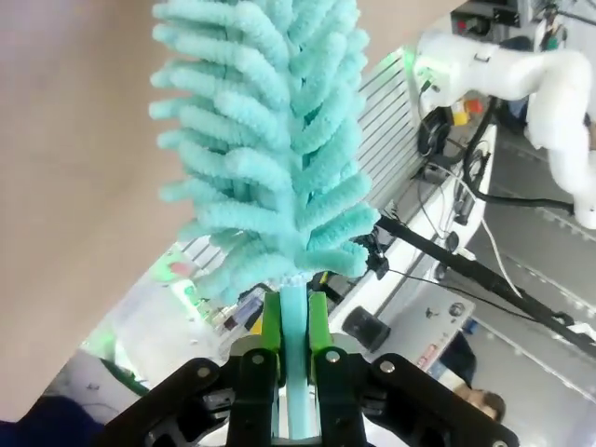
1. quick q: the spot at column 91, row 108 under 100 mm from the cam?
no
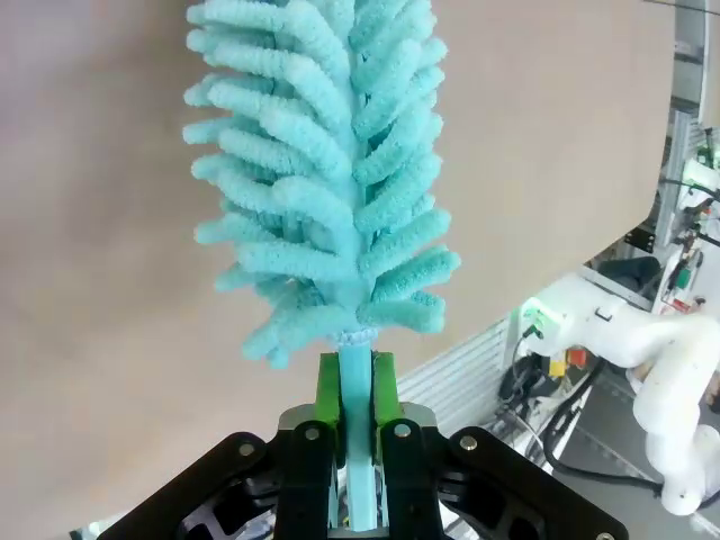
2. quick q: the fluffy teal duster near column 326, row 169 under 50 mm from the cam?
no
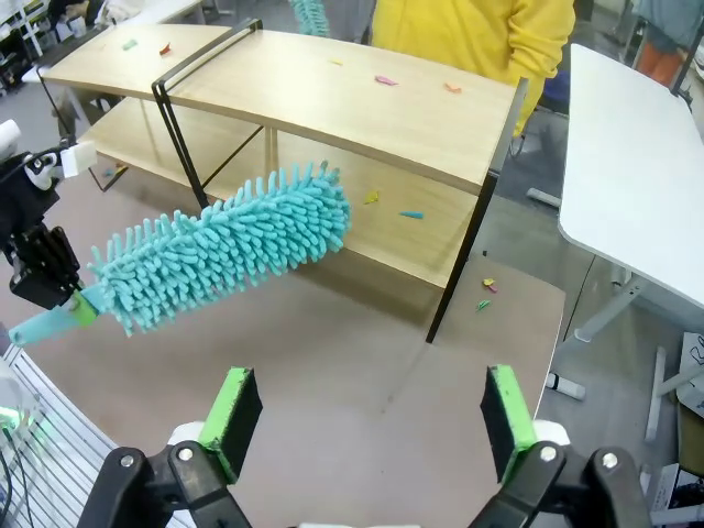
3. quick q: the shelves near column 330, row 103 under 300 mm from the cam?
no
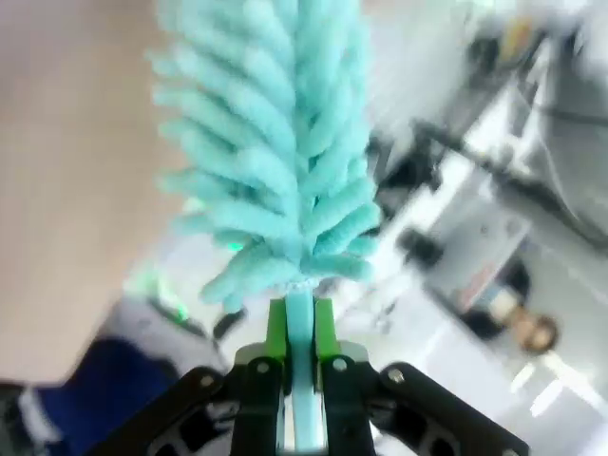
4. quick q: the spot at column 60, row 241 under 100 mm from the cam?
no
